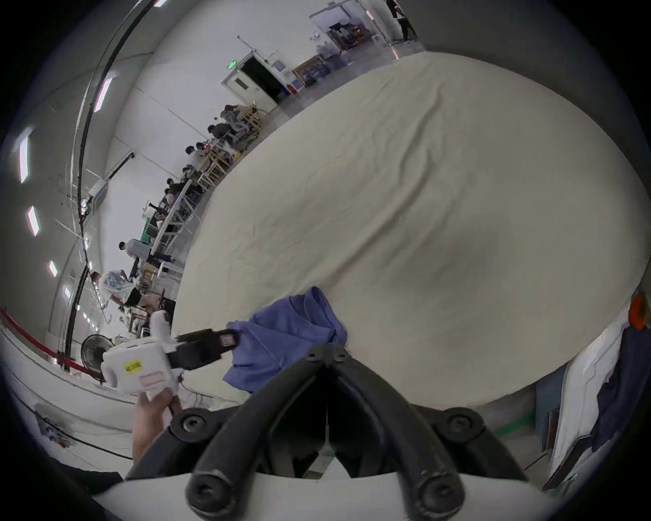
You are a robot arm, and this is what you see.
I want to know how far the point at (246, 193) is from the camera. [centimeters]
81.8 cm

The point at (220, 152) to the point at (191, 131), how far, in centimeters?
314.1 cm

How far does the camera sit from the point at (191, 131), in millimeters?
4855 mm

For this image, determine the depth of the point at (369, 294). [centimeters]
29.6 cm

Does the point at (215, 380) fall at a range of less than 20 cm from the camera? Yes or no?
no

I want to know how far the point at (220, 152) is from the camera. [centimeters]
395.9 cm

